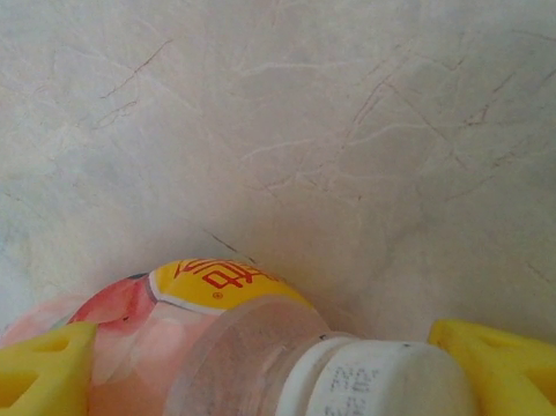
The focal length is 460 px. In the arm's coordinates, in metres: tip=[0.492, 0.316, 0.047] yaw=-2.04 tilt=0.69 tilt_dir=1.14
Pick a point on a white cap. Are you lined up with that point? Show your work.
White cap: pixel (382, 393)
Spot straight below the gripper: (273, 346)
Error right in the picture ≈ 0.028 m
Error up in the picture ≈ 0.018 m, after correcting for the viewing angle (in raw pixels, the point is below the landing spot)
Picture right, in the arm's axes = (cos(yaw), sin(yaw)) = (cos(-2.04), sin(-2.04)) = (-0.452, -0.892)
Picture up, in the arm's axes = (-sin(yaw), cos(yaw)) = (0.892, -0.452)
Move = error right × picture right + error up × picture up = 0.028 × (-0.452, -0.892) + 0.018 × (0.892, -0.452) = (0.003, -0.033) m
New position = tip + move = (0.492, 0.316) + (0.003, -0.033) = (0.495, 0.283) m
Length of the move = √(0.003² + (-0.033)²) = 0.033 m
Lined up (within 0.02 m)? 0.033 ≥ 0.02, so no
